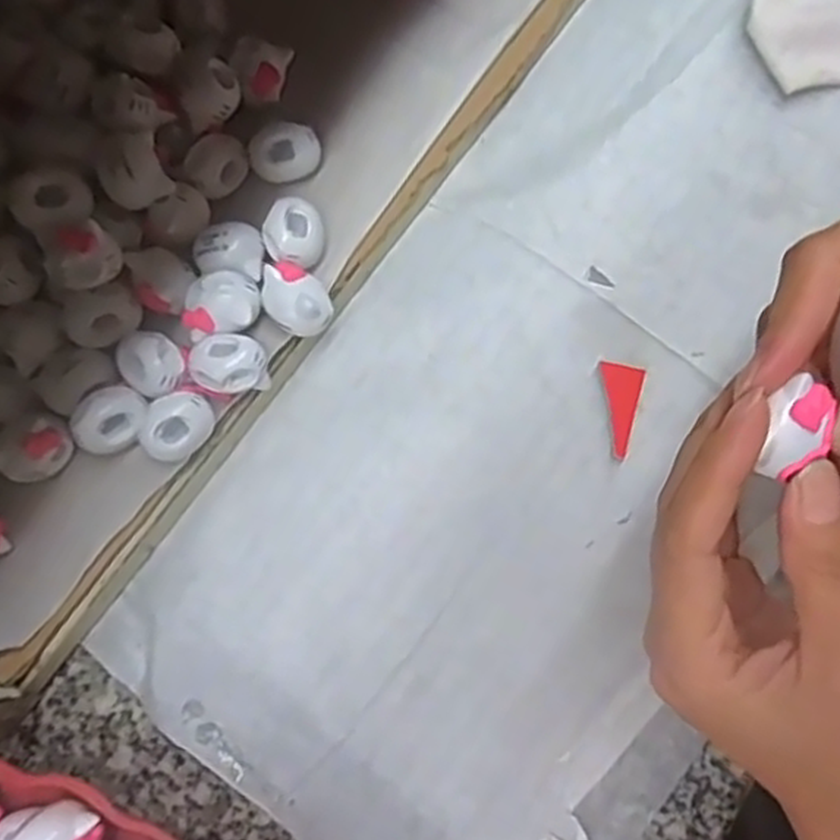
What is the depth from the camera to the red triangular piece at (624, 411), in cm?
30.7
